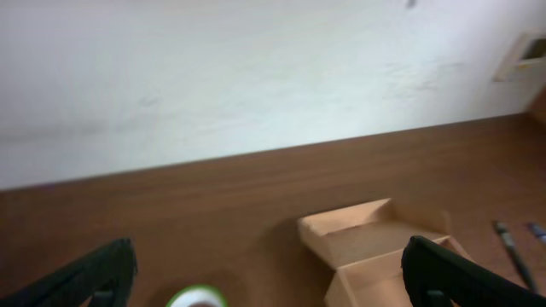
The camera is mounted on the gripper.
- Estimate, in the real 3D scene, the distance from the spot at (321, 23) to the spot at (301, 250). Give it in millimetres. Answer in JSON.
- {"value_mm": 423}
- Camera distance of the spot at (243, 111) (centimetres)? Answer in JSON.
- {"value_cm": 60}
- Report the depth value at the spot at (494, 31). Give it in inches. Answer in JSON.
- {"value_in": 25}
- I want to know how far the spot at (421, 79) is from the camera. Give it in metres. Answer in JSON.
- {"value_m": 0.67}
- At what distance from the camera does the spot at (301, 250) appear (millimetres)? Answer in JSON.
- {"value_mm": 505}
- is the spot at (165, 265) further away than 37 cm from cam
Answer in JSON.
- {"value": true}
